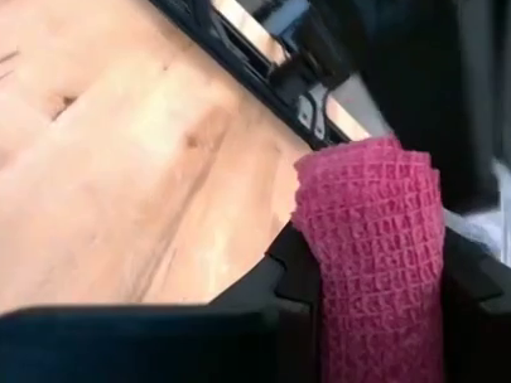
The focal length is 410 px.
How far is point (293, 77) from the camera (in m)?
0.548
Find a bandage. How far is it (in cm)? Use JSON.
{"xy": [376, 243], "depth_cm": 7.5}
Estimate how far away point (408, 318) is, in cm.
7.3
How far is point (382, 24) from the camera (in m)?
0.098
